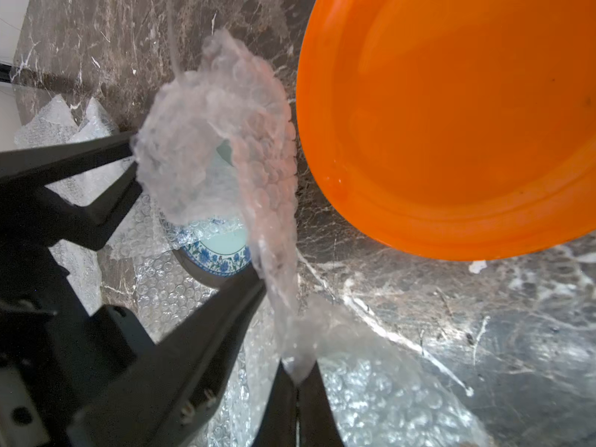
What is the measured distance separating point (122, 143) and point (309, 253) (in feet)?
0.407

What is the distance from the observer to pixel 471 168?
0.374ft

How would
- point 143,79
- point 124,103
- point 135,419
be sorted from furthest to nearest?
point 124,103, point 143,79, point 135,419

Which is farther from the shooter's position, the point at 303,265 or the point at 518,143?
the point at 303,265

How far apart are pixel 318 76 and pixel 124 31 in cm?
27.2

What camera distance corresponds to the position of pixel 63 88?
15.80 inches

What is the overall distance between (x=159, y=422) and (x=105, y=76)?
38.9cm

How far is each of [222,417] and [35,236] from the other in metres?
0.253

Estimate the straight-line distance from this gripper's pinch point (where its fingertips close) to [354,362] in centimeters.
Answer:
8.5

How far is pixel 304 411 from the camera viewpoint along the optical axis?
0.218 feet

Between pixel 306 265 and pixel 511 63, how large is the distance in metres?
0.145

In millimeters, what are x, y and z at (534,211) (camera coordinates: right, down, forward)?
(91, -4, 96)

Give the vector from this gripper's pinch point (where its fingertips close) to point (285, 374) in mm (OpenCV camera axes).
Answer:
(-4, -5, -16)

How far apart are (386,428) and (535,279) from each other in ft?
0.394

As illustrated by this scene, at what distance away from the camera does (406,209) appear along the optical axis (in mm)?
126

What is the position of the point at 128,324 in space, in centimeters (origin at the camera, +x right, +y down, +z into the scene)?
(-8.4, 4.7, 12.4)

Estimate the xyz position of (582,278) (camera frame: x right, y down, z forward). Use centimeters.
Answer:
(11.8, 2.1, 10.4)

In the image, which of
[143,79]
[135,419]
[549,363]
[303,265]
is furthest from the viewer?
[143,79]

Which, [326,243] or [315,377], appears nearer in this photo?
[315,377]

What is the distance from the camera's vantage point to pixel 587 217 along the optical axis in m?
0.087

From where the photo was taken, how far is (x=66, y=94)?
398 millimetres

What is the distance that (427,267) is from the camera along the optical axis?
137 mm

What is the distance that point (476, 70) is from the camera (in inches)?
4.25

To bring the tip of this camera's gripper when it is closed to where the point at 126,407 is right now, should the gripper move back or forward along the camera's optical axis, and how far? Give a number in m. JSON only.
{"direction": "back", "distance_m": 0.027}

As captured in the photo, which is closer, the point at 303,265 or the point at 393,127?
the point at 393,127

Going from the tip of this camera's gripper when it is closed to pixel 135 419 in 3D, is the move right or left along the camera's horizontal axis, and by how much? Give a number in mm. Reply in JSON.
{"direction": "left", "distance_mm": 44}

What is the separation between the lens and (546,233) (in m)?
0.094
